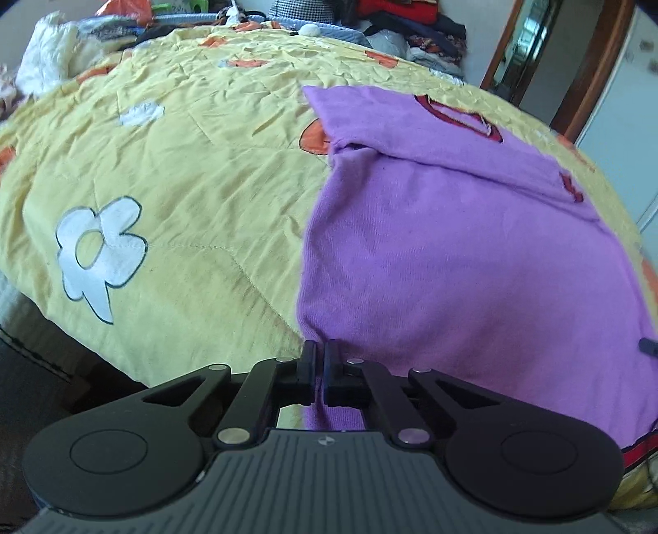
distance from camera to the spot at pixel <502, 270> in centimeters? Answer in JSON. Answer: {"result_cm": 22.6}
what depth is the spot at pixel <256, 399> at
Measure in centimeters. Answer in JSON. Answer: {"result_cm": 7.4}
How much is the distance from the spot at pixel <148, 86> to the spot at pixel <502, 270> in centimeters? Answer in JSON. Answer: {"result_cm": 51.3}
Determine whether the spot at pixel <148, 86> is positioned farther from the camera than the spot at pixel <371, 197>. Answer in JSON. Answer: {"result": true}
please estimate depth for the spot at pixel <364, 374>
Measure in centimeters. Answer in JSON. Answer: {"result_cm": 9.2}
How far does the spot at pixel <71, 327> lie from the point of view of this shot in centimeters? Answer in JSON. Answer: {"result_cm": 18.3}
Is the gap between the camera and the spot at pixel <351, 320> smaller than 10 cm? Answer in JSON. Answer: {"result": false}
